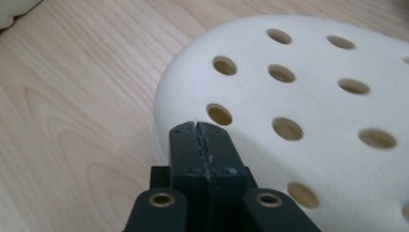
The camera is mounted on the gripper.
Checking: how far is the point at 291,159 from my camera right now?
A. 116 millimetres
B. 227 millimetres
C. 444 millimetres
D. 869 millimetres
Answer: A.
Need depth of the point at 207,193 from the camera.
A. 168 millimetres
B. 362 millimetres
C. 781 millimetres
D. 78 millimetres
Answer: D.
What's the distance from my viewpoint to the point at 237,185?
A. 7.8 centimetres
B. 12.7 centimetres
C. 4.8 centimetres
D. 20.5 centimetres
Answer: A.
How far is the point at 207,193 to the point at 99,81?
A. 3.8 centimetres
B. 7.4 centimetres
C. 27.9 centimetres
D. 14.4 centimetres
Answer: D.
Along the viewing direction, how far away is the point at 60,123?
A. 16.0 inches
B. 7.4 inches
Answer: B.
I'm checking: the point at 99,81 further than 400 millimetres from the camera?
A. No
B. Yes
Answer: A.
